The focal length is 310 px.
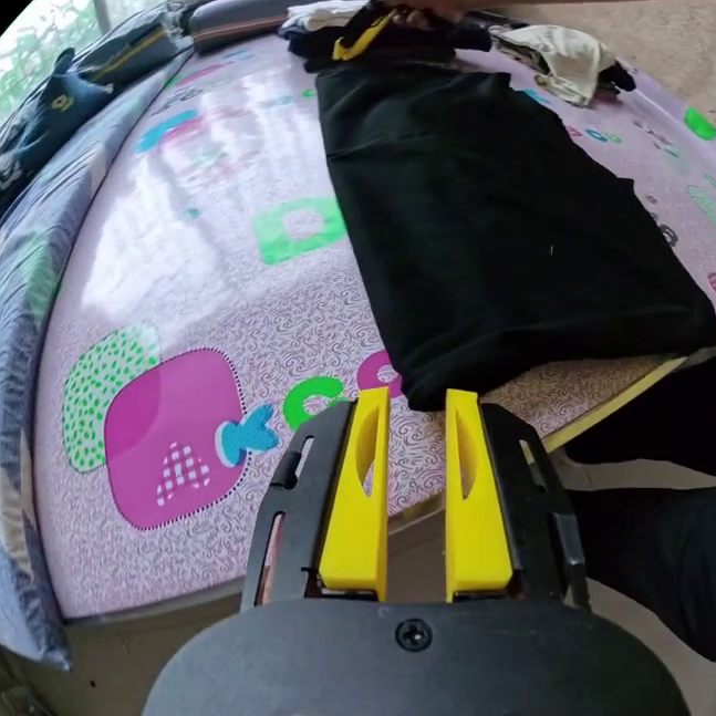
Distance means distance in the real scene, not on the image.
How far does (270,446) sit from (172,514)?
0.302 ft

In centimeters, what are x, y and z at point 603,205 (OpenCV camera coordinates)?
(24.9, -17.6, 24.5)

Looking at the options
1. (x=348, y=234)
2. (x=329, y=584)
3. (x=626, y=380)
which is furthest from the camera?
(x=348, y=234)

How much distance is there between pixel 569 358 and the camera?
191 mm

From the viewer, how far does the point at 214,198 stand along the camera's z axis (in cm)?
32.1

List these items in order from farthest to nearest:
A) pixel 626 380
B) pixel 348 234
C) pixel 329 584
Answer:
pixel 348 234
pixel 626 380
pixel 329 584

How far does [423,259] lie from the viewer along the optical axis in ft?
0.759

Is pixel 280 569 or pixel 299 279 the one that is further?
pixel 299 279

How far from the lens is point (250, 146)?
0.360m

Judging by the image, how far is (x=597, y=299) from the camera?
198mm

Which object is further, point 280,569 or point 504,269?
point 504,269

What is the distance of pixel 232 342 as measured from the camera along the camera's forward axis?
0.236 metres

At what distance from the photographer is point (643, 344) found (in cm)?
18.2

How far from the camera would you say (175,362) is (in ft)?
0.777

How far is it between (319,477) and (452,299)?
16.7 cm

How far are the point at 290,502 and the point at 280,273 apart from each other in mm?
214

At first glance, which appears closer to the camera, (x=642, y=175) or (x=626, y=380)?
(x=626, y=380)

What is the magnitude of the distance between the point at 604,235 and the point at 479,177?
5.29 inches

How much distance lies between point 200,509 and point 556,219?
371 mm

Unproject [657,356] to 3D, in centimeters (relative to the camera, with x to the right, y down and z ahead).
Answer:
(25.6, -1.0, 18.8)

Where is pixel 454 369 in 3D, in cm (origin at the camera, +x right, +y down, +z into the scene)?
(5.8, 0.6, 18.4)

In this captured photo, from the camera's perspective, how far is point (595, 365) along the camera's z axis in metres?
0.193

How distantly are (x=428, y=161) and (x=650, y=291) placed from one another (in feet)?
0.810
